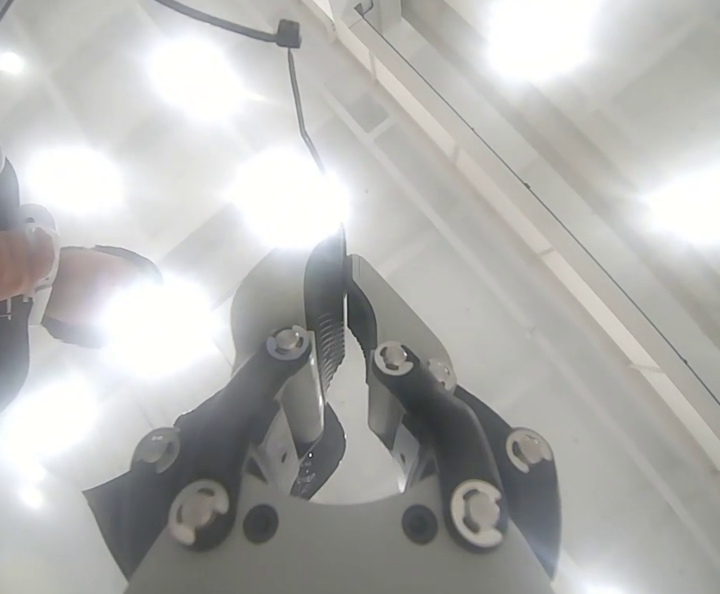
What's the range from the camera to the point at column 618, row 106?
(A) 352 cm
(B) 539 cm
A
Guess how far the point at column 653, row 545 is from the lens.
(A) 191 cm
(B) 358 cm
B
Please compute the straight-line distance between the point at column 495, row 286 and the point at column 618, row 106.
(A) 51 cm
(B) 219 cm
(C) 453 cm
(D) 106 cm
B
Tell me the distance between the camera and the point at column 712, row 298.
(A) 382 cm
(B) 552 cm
A
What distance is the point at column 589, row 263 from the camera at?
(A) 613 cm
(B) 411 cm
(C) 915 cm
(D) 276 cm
B
